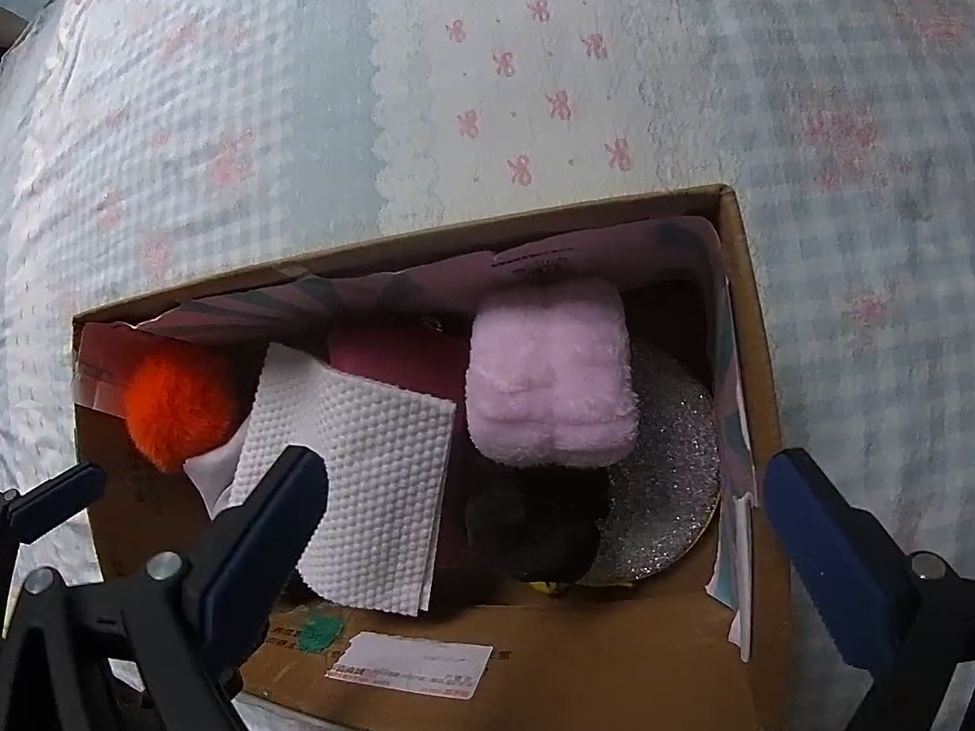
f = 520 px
how wide the pink fluffy cloth is? 4.9 centimetres
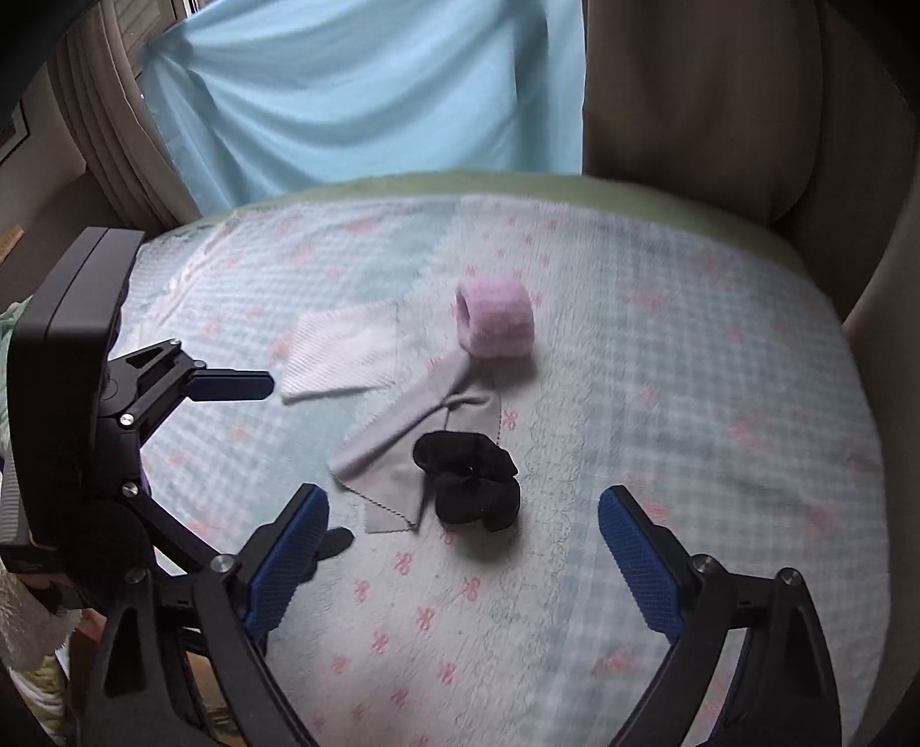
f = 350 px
how wide the black fabric scrunchie is? 5.2 centimetres
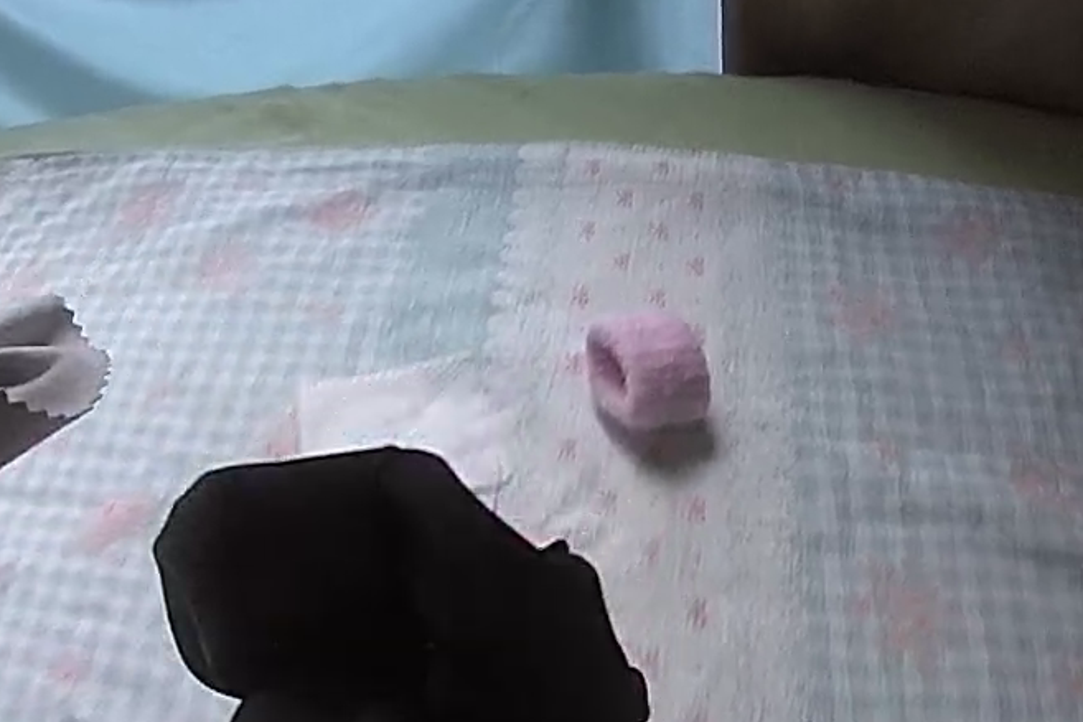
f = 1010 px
how wide the pink fuzzy roll is? 6.4 centimetres
